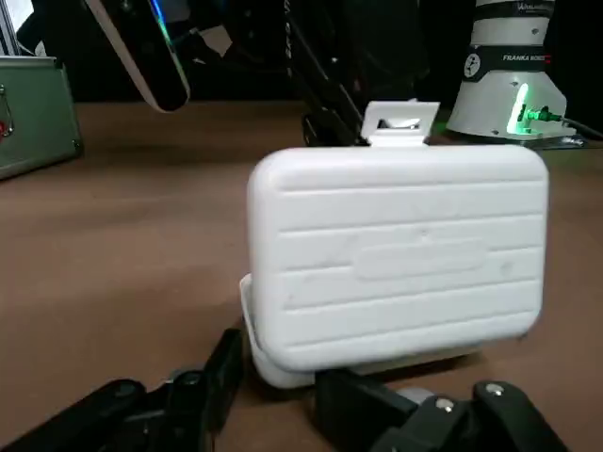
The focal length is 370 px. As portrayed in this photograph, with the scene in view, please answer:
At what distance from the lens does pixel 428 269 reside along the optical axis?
114 mm

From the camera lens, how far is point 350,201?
0.10 meters

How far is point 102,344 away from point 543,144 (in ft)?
2.21

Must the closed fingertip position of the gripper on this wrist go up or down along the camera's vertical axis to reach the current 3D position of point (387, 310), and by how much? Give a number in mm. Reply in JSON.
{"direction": "up", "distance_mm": 26}

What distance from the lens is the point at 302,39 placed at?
129 millimetres

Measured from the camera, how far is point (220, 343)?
0.453 feet

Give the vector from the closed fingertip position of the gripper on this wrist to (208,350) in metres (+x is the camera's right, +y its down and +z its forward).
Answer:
(-0.036, 0.005, 0.013)

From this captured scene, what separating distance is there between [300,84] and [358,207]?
66 millimetres

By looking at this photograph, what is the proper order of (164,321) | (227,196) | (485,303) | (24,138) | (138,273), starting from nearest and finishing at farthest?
(485,303), (164,321), (138,273), (227,196), (24,138)

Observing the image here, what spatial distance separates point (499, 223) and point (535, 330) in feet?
0.33

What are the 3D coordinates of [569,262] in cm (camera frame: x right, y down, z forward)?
(18.5, 2.2, 25.1)

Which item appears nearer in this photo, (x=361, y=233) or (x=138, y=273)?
(x=361, y=233)

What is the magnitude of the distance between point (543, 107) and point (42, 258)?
2.291ft

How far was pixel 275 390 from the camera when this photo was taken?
0.15 metres

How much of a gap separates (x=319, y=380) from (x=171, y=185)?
0.32 meters

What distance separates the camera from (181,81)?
0.17 m

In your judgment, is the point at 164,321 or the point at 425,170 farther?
the point at 164,321

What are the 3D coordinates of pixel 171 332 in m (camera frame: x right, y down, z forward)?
(-0.065, 0.050, 0.180)

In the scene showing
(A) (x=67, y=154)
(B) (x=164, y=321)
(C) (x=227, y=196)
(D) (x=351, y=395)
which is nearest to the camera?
(D) (x=351, y=395)

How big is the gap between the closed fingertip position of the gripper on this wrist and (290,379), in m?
0.02

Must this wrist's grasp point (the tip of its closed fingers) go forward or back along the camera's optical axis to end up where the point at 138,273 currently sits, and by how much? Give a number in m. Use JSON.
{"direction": "forward", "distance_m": 0.072}

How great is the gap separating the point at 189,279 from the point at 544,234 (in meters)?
0.18

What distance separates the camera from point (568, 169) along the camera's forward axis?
1.555 ft

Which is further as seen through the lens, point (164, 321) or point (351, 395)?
point (164, 321)

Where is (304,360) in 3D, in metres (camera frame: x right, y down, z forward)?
(0.000, 0.039, 0.110)

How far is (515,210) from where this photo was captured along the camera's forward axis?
119 millimetres

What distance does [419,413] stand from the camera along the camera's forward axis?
0.311 ft
